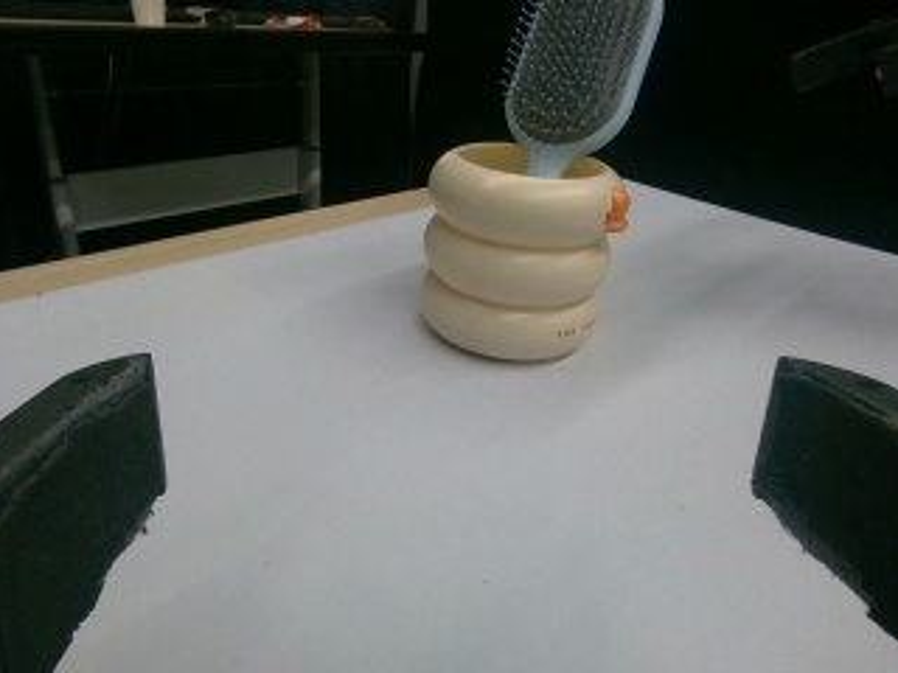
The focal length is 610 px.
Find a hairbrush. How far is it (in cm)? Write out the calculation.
Location: (579, 54)
Edges: (506, 88), (638, 88)
Size in pixels = 638 - 506 = 132 px
Actual size ~ 6.8 cm
Distance = focal length * actual size / size in pixels = 610 * 6.8 / 132 = 31.4 cm
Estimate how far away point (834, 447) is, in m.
0.077
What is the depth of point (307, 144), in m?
1.897
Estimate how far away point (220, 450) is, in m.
0.255
